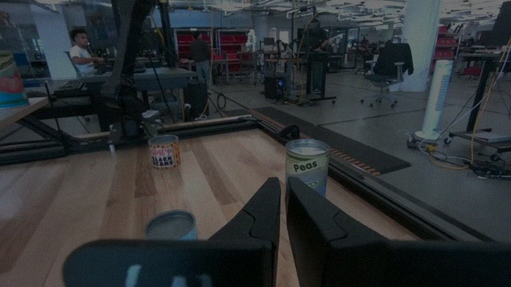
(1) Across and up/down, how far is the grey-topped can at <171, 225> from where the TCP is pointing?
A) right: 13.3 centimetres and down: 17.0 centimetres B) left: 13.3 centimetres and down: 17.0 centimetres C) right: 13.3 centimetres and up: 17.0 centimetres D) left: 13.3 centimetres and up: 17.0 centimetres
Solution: B)
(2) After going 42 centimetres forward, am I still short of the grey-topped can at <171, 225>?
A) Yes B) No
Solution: B)
